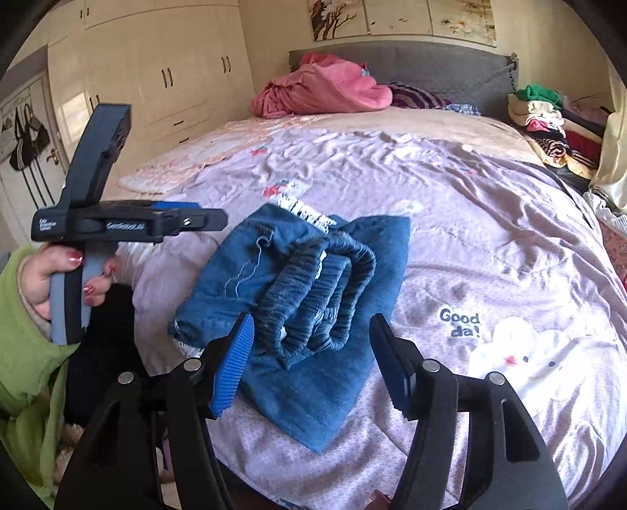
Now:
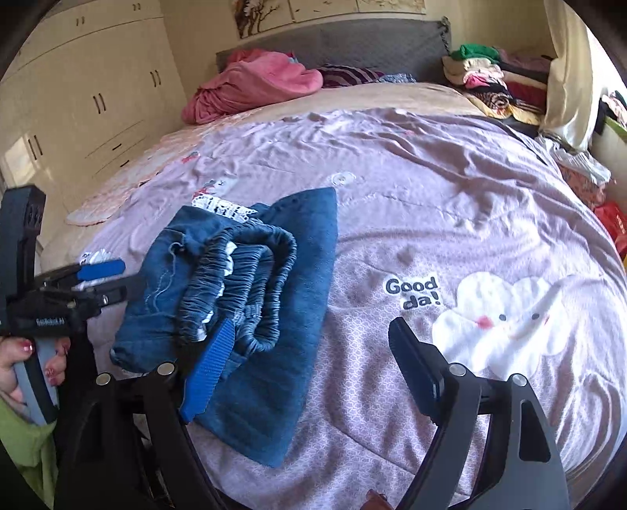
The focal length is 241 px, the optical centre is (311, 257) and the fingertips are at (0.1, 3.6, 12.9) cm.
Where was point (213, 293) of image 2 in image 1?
[303, 292]
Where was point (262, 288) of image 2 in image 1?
[340, 295]
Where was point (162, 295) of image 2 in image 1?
[244, 283]
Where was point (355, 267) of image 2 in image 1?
[416, 292]
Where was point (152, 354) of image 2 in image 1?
[223, 334]
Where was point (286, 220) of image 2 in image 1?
[365, 238]
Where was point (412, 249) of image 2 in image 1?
[465, 287]
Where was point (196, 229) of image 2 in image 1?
[283, 229]
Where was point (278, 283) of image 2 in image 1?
[356, 294]
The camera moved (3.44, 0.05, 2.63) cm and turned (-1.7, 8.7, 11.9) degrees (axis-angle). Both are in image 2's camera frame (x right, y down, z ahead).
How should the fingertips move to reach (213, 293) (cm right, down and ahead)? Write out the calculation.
In image 1: (303, 292)
Lens distortion: too large to triangulate
Depth by eye ≈ 14.4 cm
Right of the camera ≈ -6.2 cm
Down from the camera ≈ 2.3 cm
From the fingertips = (right, down, depth) - fingertips = (-6.2, 2.3, 14.4) - (0.1, 3.6, 12.9) = (-6.3, -1.3, 1.5) cm
Would closing now pinch that exact spot? no
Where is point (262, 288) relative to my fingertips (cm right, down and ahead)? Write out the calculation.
In image 1: (340, 295)
Lens distortion: small
Corrected for the turn = (340, 295) rotated by (1.7, -8.7, -11.9) degrees = (310, 285)
Shift in x = 310 - 262 = 48 px
Pixels from centre = 310 - 311 = -1 px
Depth = (focal length × move right - pixels from centre × move ahead) / shift = (241 × 3.44 - (-1) × 2.63) / 48 = (829.04 - (-2.63)) / 48 = 831.67 / 48 = 17.3 cm
Right of the camera = (x - centre x) × depth / focal length = (262 - 311) × 17.3 / 241 = -3.5 cm
Down from the camera = (y - centre y) × depth / focal length = (288 - 257) × 17.3 / 241 = 2.2 cm
From the fingertips = (right, down, depth) - fingertips = (-3.5, 2.2, 17.3) - (0.1, 3.6, 12.9) = (-3.6, -1.4, 4.4) cm
Would closing now pinch that exact spot? no
